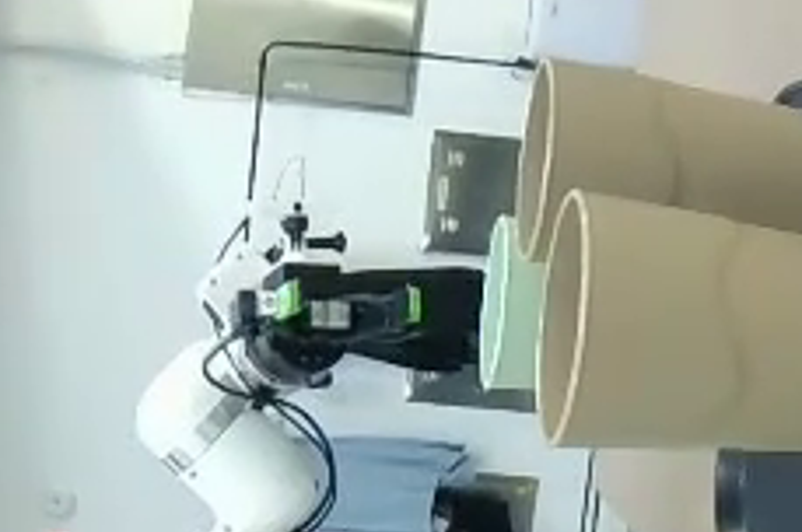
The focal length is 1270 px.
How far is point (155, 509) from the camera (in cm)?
434.9
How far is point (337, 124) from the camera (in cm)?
423.7
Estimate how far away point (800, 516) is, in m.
0.61
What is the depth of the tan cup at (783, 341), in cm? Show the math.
Physical span ≈ 7.0 cm
Opposite edges: (772, 450), (795, 237)
Apparent span = √((795 − 772)² + (450 − 237)²) = 214 px
Depth = focal length × physical span ÷ apparent span = 1270 × 7.0 ÷ 214 = 41.5 cm
